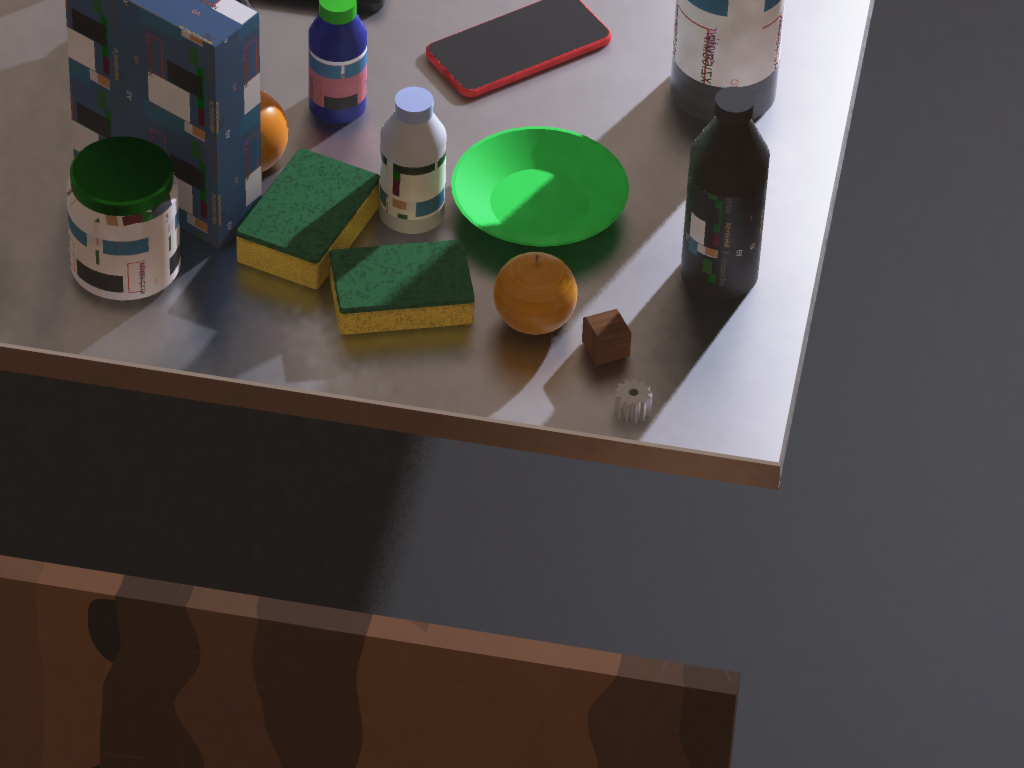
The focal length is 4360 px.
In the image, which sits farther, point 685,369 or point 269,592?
point 269,592

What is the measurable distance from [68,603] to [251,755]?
0.594 feet

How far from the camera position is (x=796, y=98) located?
3591 millimetres

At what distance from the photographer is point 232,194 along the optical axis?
11.214ft

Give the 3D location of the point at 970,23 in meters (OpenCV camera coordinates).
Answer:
(0.527, -0.414, 5.013)

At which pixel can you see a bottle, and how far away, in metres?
[412,164], 3.408 metres

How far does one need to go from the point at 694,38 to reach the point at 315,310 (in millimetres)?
391

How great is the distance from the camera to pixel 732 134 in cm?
331.8

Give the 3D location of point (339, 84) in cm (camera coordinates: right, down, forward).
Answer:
(-13.9, -24.2, 352.1)

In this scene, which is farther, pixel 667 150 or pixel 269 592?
pixel 269 592

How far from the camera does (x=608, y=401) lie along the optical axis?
131.30 inches

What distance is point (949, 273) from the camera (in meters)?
4.715

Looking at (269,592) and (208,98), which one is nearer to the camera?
(208,98)

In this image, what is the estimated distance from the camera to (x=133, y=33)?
3.347 meters

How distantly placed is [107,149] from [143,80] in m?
0.061

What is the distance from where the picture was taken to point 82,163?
3.352m

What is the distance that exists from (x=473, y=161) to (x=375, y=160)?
8.3 cm

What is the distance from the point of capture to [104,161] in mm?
3354
